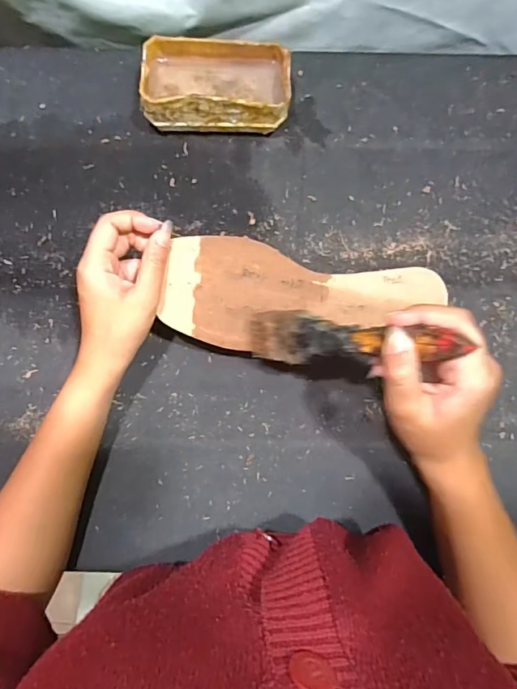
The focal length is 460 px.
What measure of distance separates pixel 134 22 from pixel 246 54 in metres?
0.292

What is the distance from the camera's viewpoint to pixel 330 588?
0.784 ft

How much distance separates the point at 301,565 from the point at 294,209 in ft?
1.023

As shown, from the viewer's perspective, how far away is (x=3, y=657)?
24.8 centimetres

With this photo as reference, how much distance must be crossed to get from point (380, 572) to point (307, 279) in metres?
0.214

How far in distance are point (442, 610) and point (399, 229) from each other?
32.7 cm

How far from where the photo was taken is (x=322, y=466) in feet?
1.257

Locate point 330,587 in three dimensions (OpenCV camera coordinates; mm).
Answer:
(35, 123, 239)

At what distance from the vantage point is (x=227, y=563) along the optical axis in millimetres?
273

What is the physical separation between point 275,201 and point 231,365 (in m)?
0.167

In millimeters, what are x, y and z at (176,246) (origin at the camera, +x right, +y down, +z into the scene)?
(-64, -75, 351)

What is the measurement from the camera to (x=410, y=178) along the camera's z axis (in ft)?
1.486

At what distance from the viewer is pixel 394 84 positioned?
0.452m

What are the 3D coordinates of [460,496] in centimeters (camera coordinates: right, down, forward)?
(12.8, 9.8, 31.1)

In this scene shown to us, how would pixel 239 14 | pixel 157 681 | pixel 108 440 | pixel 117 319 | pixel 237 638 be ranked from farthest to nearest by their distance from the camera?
pixel 239 14 → pixel 108 440 → pixel 117 319 → pixel 237 638 → pixel 157 681

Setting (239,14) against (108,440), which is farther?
(239,14)

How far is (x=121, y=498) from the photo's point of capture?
36.3cm

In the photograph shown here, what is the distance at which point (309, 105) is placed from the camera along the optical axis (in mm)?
434

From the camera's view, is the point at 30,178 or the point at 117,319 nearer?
the point at 117,319

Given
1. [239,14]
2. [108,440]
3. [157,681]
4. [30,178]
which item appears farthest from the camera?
[239,14]

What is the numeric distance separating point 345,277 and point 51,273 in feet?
0.854

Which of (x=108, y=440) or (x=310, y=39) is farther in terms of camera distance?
(x=310, y=39)

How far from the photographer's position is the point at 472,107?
454 mm
